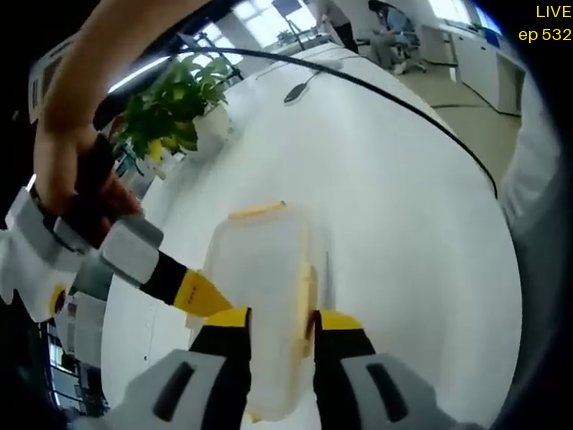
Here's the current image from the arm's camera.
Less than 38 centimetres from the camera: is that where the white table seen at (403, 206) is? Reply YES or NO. YES
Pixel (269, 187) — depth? Relative to the camera, pixel (269, 187) sits at a depth of 30.0 centimetres.
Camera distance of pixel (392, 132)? The picture puts pixel (392, 132) at a depth of 23.4 centimetres.
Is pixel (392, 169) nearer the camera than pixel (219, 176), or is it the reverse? Checking pixel (392, 169) against pixel (219, 176), the one with less depth is pixel (392, 169).
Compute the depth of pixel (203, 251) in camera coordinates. In this image, the depth of pixel (203, 251) is roughly 30.3 centimetres.
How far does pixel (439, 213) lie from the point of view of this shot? In this image, the depth of pixel (439, 213) is roughly 15.0 centimetres.
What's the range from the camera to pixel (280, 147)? By my estimate, pixel (280, 147) is 34.8 centimetres from the camera.
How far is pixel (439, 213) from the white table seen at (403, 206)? The 3D distance between pixel (439, 213) and the white table seen at (403, 206) comes to 4.4 centimetres.
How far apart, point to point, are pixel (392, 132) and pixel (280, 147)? Pixel (392, 132) and pixel (280, 147) sit about 20.9 centimetres from each other.
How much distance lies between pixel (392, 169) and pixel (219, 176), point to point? Going straight from pixel (392, 169) to pixel (219, 176) covers 35.7 centimetres.
